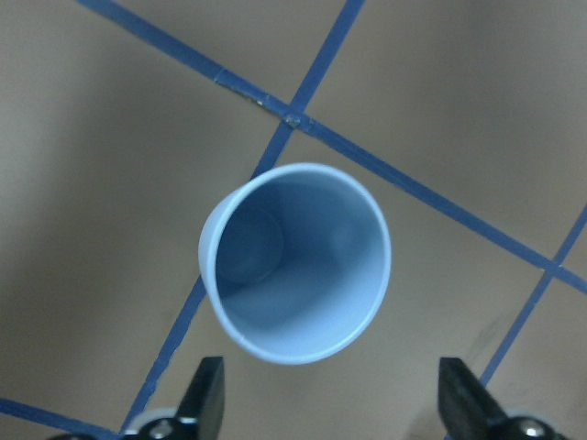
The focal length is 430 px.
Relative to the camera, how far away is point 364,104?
10.40 inches

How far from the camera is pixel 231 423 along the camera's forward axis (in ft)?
1.011

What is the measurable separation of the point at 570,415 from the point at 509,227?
20.8 centimetres

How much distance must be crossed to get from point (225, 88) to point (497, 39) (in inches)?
6.87

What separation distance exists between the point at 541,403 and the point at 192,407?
372mm

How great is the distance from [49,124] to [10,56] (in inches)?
1.44

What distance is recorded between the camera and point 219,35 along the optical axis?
23.5 centimetres

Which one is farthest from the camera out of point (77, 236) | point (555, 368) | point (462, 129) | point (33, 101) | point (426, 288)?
point (555, 368)

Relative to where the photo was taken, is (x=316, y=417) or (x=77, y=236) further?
(x=316, y=417)

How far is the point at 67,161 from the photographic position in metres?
0.237

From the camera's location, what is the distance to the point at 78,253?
252mm

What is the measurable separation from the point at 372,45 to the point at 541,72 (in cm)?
12.2

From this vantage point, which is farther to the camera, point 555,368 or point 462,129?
point 555,368

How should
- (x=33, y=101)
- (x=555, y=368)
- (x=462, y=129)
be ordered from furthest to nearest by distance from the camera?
(x=555, y=368) > (x=462, y=129) > (x=33, y=101)

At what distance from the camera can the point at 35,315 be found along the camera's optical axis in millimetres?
257

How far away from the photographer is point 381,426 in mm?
339

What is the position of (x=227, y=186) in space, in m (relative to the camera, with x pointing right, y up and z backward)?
(-0.045, 0.020, -0.261)

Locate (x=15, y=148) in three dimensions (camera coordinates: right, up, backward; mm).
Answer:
(-154, 38, -230)

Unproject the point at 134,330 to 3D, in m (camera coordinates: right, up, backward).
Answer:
(-0.106, -0.071, -0.273)

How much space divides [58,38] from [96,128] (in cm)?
4.8

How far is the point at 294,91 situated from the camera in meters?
0.253

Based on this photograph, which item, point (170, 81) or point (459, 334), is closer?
point (170, 81)

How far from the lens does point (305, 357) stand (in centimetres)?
20.2
